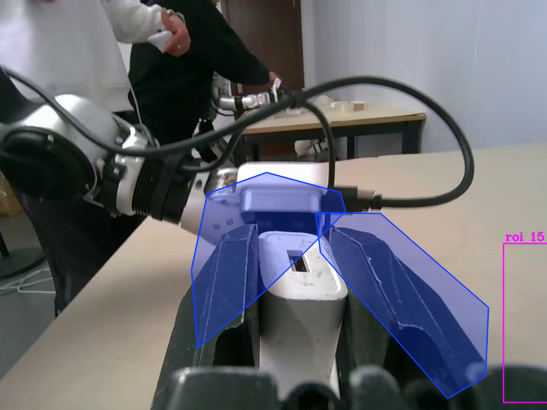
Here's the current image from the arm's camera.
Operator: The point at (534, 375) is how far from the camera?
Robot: 0.049 meters
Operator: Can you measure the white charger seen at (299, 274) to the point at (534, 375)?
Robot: 0.049 meters
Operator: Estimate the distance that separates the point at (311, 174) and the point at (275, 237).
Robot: 0.068 meters
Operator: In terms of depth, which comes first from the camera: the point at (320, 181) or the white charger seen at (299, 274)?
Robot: the white charger seen at (299, 274)
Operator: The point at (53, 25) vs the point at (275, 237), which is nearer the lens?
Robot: the point at (275, 237)
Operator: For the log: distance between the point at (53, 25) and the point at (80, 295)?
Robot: 0.779 meters
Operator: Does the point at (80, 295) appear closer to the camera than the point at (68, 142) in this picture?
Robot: no
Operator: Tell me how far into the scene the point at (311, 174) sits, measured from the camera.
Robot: 0.162 meters
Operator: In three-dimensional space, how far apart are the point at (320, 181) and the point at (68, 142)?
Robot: 0.177 meters
